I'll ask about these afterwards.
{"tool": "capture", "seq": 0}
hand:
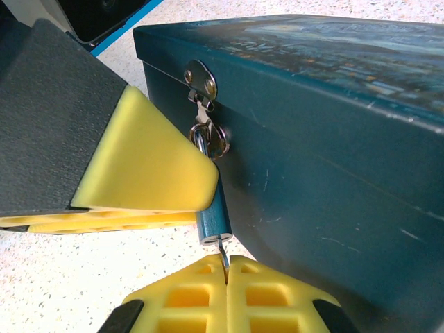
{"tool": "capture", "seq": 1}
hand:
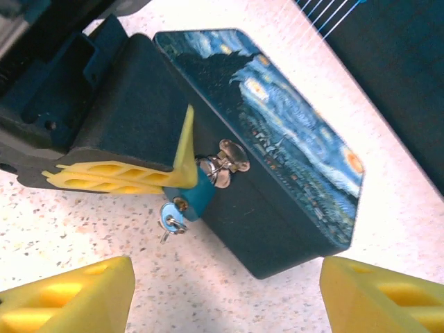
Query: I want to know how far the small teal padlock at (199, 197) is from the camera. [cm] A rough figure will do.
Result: 14
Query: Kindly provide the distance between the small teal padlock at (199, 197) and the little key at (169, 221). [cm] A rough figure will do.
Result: 2
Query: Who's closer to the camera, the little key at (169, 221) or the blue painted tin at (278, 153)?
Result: little key
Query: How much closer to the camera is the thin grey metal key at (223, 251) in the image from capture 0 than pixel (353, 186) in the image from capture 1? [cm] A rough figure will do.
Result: 12
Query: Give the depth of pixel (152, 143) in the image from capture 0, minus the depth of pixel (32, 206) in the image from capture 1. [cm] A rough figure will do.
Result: -11
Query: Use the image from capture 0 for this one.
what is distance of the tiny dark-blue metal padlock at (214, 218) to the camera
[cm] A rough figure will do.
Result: 9
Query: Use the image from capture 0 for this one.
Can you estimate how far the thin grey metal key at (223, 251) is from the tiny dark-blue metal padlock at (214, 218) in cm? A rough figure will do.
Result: 1
